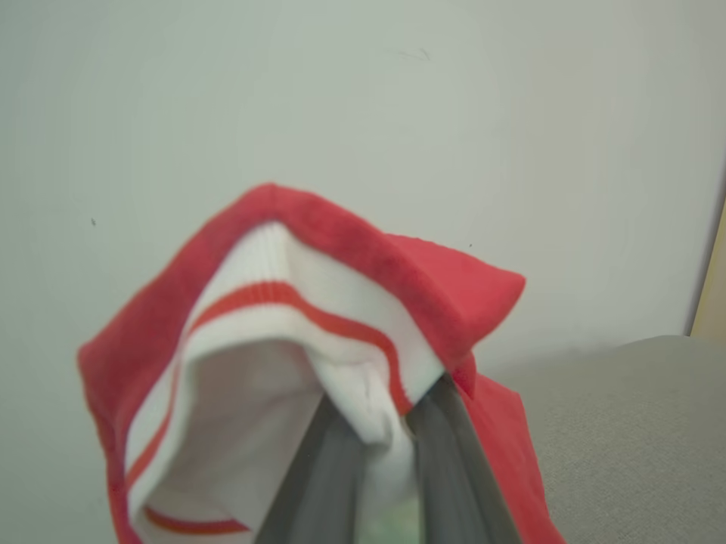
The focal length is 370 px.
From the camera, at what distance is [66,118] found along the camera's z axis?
44.3cm

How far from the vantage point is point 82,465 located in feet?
1.68

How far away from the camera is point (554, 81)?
2.004ft

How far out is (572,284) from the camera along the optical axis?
0.71m

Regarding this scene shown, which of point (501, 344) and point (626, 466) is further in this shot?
point (501, 344)

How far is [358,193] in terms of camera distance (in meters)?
0.56

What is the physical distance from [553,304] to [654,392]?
0.27 meters

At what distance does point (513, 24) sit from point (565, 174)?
10.14 inches

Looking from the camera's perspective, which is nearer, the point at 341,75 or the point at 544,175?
the point at 341,75

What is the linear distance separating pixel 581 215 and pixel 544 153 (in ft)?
0.50

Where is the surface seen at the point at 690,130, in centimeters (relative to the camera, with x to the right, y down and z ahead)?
(69.8, -30.7, 73.0)

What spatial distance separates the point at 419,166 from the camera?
574mm

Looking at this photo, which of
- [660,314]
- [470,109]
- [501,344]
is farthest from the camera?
[660,314]

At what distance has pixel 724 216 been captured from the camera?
695mm

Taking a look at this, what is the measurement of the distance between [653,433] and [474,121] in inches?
19.62

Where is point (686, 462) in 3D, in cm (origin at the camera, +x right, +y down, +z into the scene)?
(33.6, 19.8, 33.1)

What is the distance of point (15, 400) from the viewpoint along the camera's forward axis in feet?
1.56

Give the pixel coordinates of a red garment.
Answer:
[271, 303]
